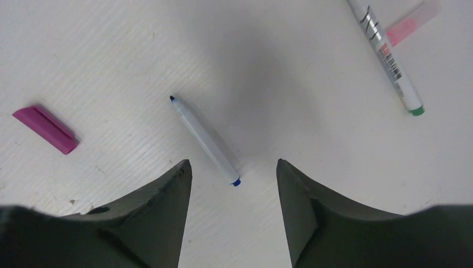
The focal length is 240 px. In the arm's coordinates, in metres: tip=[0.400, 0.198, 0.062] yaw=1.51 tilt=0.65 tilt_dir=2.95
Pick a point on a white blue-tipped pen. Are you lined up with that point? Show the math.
White blue-tipped pen: pixel (205, 140)
Spot straight below the gripper: (230, 145)
Offset right in the image ≈ -0.018 m
Offset up in the image ≈ 0.005 m
Image right, in the arm's axes = (cos(yaw), sin(yaw)) = (cos(1.51), sin(1.51)) = (0.061, 0.998)
Image up, in the arm's axes = (-sin(yaw), cos(yaw)) = (-0.998, 0.061)
Move = offset right · image right + offset up · image up = -0.018 · (0.061, 0.998) + 0.005 · (-0.998, 0.061) = (-0.006, -0.018) m
New position = tip + move = (0.400, 0.198) + (-0.006, -0.018) = (0.394, 0.180) m
Length of the move = √((-0.006)² + (-0.018)²) = 0.019 m
Lined up (within 0.02 m)? 0.019 < 0.02, so yes
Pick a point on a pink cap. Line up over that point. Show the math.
Pink cap: pixel (47, 129)
Spot straight below the gripper: (230, 145)
Offset right in the image ≈ -0.129 m
Offset up in the image ≈ 0.018 m
Image right, in the arm's axes = (cos(yaw), sin(yaw)) = (cos(1.51), sin(1.51)) = (0.061, 0.998)
Image up, in the arm's axes = (-sin(yaw), cos(yaw)) = (-0.998, 0.061)
Move = offset right · image right + offset up · image up = -0.129 · (0.061, 0.998) + 0.018 · (-0.998, 0.061) = (-0.026, -0.128) m
New position = tip + move = (0.400, 0.198) + (-0.026, -0.128) = (0.374, 0.070) m
Length of the move = √((-0.026)² + (-0.128)²) = 0.131 m
Lined up already (within 0.02 m)? 0.131 ≥ 0.02, so no
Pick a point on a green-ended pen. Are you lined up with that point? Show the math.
Green-ended pen: pixel (387, 56)
Spot straight below the gripper: (230, 145)
Offset right in the image ≈ 0.120 m
Offset up in the image ≈ 0.067 m
Image right, in the arm's axes = (cos(yaw), sin(yaw)) = (cos(1.51), sin(1.51)) = (0.061, 0.998)
Image up, in the arm's axes = (-sin(yaw), cos(yaw)) = (-0.998, 0.061)
Move = offset right · image right + offset up · image up = 0.120 · (0.061, 0.998) + 0.067 · (-0.998, 0.061) = (-0.060, 0.124) m
New position = tip + move = (0.400, 0.198) + (-0.060, 0.124) = (0.340, 0.322) m
Length of the move = √((-0.060)² + 0.124²) = 0.138 m
Lined up (within 0.02 m)? 0.138 ≥ 0.02, so no
